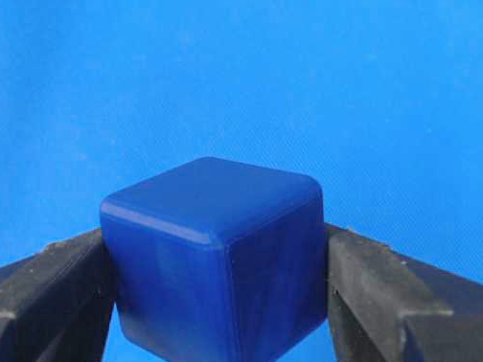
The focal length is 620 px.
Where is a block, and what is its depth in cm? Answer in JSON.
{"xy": [213, 264], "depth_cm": 10.9}
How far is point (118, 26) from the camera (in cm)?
26.6
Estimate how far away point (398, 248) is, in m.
0.250
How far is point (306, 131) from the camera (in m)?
0.260
